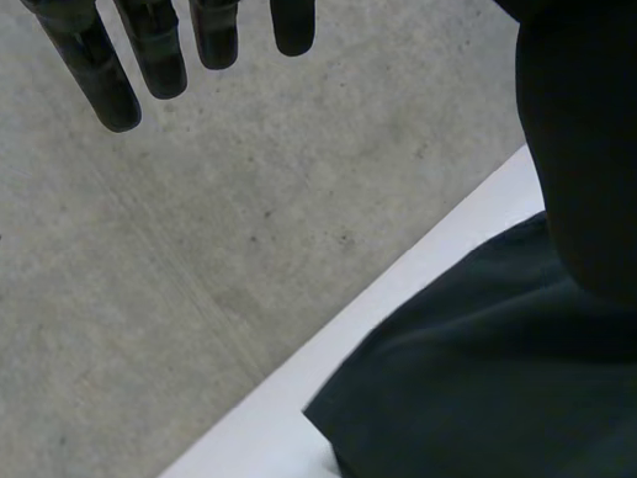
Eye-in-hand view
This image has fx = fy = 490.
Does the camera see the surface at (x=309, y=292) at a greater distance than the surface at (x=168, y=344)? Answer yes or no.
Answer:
Yes
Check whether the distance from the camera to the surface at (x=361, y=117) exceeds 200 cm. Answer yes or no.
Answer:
No
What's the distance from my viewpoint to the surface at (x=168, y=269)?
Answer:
58.2 cm
